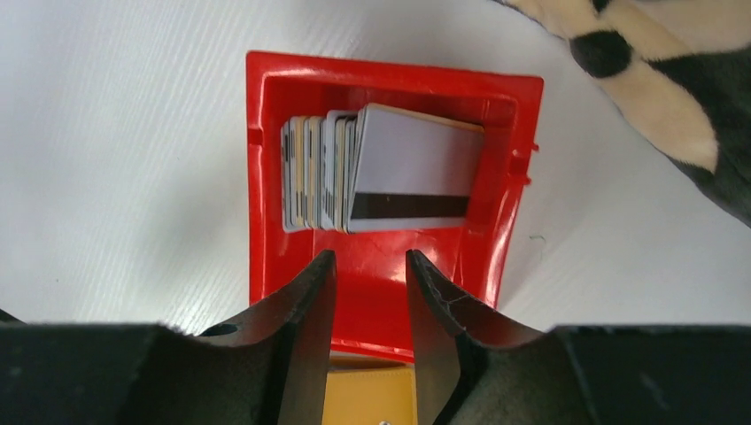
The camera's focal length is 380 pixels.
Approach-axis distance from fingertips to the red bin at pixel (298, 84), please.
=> Roughly 63 mm
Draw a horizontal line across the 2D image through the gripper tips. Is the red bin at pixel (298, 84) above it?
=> Yes
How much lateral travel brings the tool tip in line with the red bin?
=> Left 30 mm
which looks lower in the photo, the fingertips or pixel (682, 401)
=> Pixel (682, 401)
